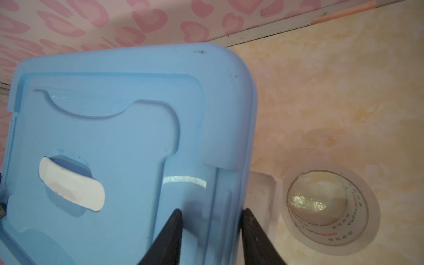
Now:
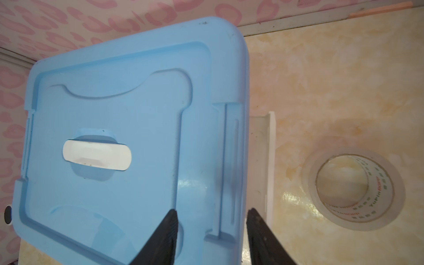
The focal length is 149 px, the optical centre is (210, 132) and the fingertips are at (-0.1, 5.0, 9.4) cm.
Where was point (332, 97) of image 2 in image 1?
[302, 106]
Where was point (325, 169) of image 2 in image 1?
[298, 184]
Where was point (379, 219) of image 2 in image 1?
[355, 241]
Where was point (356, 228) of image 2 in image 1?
[331, 252]
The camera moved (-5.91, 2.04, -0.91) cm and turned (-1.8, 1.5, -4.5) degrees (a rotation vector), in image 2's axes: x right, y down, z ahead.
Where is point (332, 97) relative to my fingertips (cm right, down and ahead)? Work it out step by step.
Match in image 1: (302, 106)
Lens distortion: small
With the camera's turn undone = (302, 106) rotated by (1.8, -1.5, 4.5) degrees = (299, 109)
Disparity in x = 299 − 332 = -33 px
Pixels from centre = 299 − 210 = 89 px
Depth = (focal length × move right − pixels from centre × move ahead) / disparity = (149 × (-5.91) − 89 × (-0.91)) / (-33) = (-880.59 − (-80.99)) / (-33) = -799.6 / (-33) = 24.2 cm
Right of the camera ≈ 19.8 cm
Down from the camera ≈ -5.5 cm
Offset = (right, down, depth) − fingertips = (19.8, -5.5, 24.2) − (-0.1, 5.0, 9.4) = (19.9, -10.5, 14.8) cm
If I closed now, would that point be between the fingertips? no
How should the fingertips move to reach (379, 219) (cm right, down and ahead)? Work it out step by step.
Match in image 1: (355, 241)
Lens distortion: small
With the camera's turn undone = (355, 241) rotated by (1.8, -1.5, 4.5) degrees = (336, 242)
Disparity in x = 336 − 379 = -43 px
Pixels from centre = 336 − 210 = 126 px
Depth = (focal length × move right − pixels from centre × move ahead) / disparity = (149 × (-5.91) − 126 × (-0.91)) / (-43) = (-880.59 − (-114.66)) / (-43) = -765.93 / (-43) = 17.8 cm
Right of the camera ≈ 20.2 cm
Down from the camera ≈ 9.7 cm
Offset = (right, down, depth) − fingertips = (20.2, 9.7, 17.8) − (-0.1, 5.0, 9.4) = (20.3, 4.7, 8.4) cm
If I closed now, would that point be between the fingertips? no
